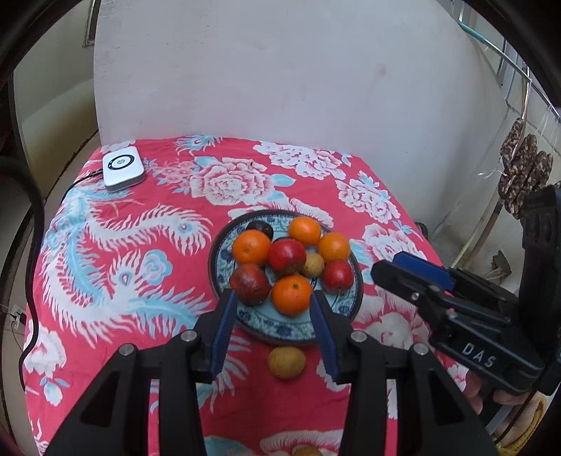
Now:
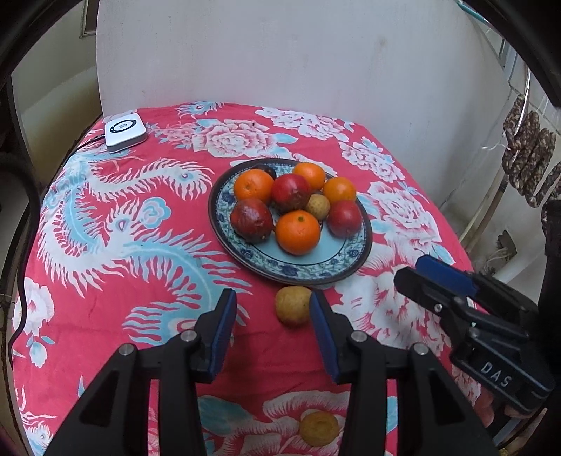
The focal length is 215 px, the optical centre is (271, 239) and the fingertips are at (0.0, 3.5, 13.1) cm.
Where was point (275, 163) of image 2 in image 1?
[272, 214]
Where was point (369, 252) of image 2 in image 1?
[360, 306]
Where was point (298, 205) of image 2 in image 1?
[293, 271]
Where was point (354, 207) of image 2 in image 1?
[346, 266]
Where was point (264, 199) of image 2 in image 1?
[261, 263]
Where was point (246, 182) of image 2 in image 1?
[244, 245]
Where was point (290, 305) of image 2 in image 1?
[284, 363]
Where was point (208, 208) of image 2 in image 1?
[208, 266]
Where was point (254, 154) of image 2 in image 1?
[251, 200]
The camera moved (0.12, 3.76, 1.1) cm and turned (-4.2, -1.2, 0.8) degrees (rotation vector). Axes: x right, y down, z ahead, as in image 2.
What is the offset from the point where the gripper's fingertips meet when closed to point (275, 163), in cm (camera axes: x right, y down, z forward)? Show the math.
In image 1: (272, 214)
Lens distortion: too large to triangulate
Depth by eye ≈ 22.1 cm
Right of the camera ≈ 0.4 cm
Down from the camera ≈ -8.2 cm
From the fingertips = (right, down, depth) - fingertips = (0.4, -8.2, 22.1) - (0.0, 3.5, 13.1) = (0.4, -11.7, 9.0) cm
Between the fingers? no
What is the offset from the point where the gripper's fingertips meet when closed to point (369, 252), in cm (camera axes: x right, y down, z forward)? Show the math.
In image 1: (360, 306)
Lens distortion: too large to triangulate
Depth by eye ≈ 16.8 cm
Right of the camera ≈ 8.3 cm
Down from the camera ≈ 1.0 cm
From the fingertips = (right, down, depth) - fingertips = (8.3, 1.0, 16.8) - (0.0, 3.5, 13.1) = (8.3, -2.5, 3.7) cm
Between the fingers? no
